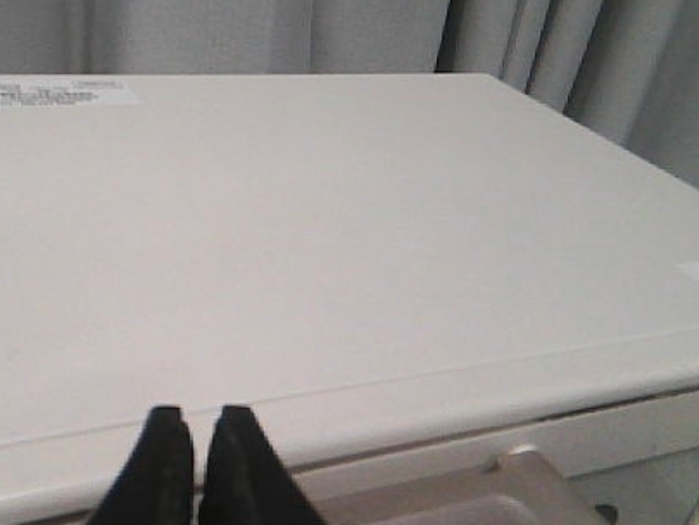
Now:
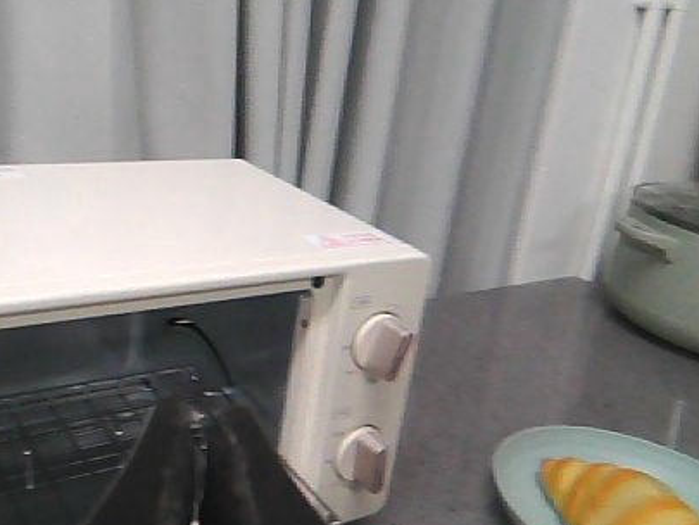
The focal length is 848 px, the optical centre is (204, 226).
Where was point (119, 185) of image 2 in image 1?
[303, 122]
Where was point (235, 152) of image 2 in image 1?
[446, 48]
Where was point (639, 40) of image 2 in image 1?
out of view
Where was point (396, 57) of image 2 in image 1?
out of view
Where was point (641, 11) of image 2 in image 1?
out of view
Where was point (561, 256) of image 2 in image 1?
out of view
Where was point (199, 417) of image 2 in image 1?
on the gripper
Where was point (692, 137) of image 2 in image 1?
out of view
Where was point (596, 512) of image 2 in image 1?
out of view
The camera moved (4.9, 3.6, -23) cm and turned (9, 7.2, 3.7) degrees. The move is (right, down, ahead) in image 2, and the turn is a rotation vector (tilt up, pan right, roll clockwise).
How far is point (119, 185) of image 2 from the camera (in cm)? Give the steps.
In image 1: (303, 122)
Lens distortion: small
With the camera's turn undone = (303, 122) rotated by (-9, -7.2, -3.7) degrees = (193, 253)
Shift in x = 193 - 119 = 74 px
Pixels from centre = 193 - 204 = -11 px
Depth = (focal length × move right - pixels from centre × move ahead) / shift = (848 × 4.9 - (-11) × (-23)) / 74 = (4155.2 - 253) / 74 = 3902.2 / 74 = 52.7 cm
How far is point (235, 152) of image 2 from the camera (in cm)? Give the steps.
In image 1: (446, 48)
Lens distortion: small
With the camera's turn undone = (446, 48) rotated by (-9, -7.2, -3.7) degrees = (323, 176)
Shift in x = 323 - 235 = 88 px
Pixels from centre = 323 - 204 = 119 px
Depth = (focal length × move right - pixels from centre × move ahead) / shift = (848 × 4.9 - 119 × (-23)) / 88 = (4155.2 - (-2737)) / 88 = 6892.2 / 88 = 78.3 cm
